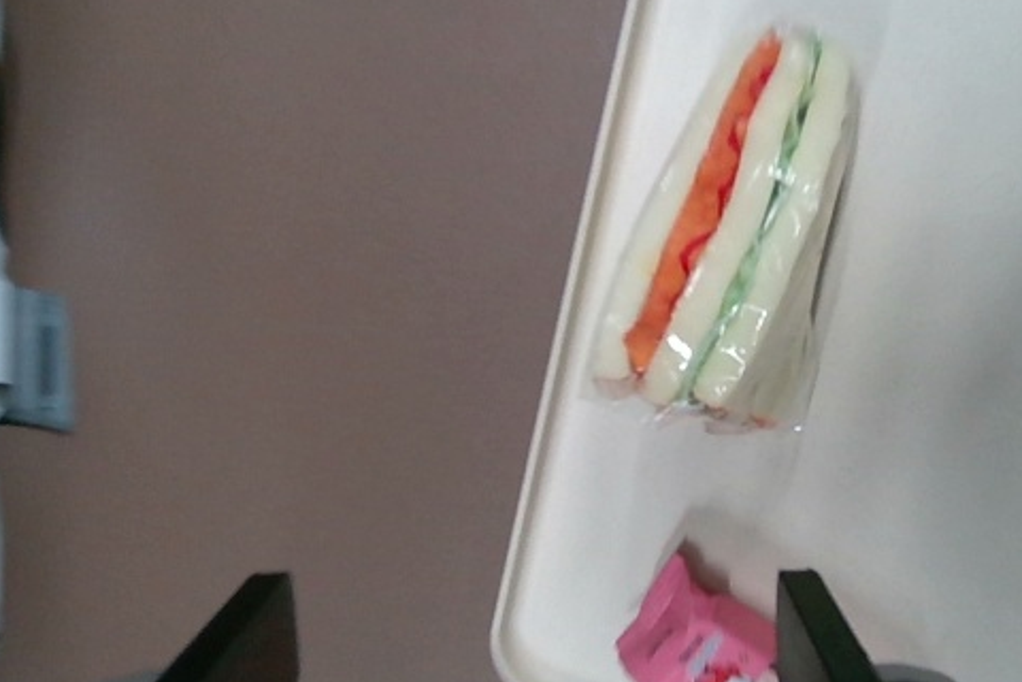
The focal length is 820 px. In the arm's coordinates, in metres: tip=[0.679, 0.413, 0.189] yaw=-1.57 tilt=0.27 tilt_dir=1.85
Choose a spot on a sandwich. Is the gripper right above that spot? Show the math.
Sandwich: pixel (733, 244)
Spot straight below the gripper: (657, 394)
Offset right in the image ≈ 0.022 m
Offset up in the image ≈ 0.047 m
Image right, in the arm's axes = (cos(yaw), sin(yaw)) = (cos(-1.57), sin(-1.57)) = (0.001, -1.000)
Image up, in the arm's axes = (-sin(yaw), cos(yaw)) = (1.000, 0.001)
Move = offset right × image right + offset up × image up = 0.022 × (0.001, -1.000) + 0.047 × (1.000, 0.001) = (0.047, -0.022) m
Goal = tip + move = (0.679, 0.413) + (0.047, -0.022) = (0.726, 0.391) m
Distance to move = √(0.047² + (-0.022)²) = 0.052 m
Lined up (within 0.02 m)? 0.052 ≥ 0.02, so no
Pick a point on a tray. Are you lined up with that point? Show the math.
Tray: pixel (1012, 105)
Spot straight below the gripper: (657, 394)
Offset right in the image ≈ 0.112 m
Offset up in the image ≈ 0.088 m
Image right, in the arm's axes = (cos(yaw), sin(yaw)) = (cos(-1.57), sin(-1.57)) = (0.001, -1.000)
Image up, in the arm's axes = (-sin(yaw), cos(yaw)) = (1.000, 0.001)
Move = offset right × image right + offset up × image up = 0.112 × (0.001, -1.000) + 0.088 × (1.000, 0.001) = (0.088, -0.112) m
Goal = tip + move = (0.679, 0.413) + (0.088, -0.112) = (0.767, 0.301) m
Distance to move = √(0.088² + (-0.112)²) = 0.142 m
Lined up (within 0.02 m)? 0.142 ≥ 0.02, so no
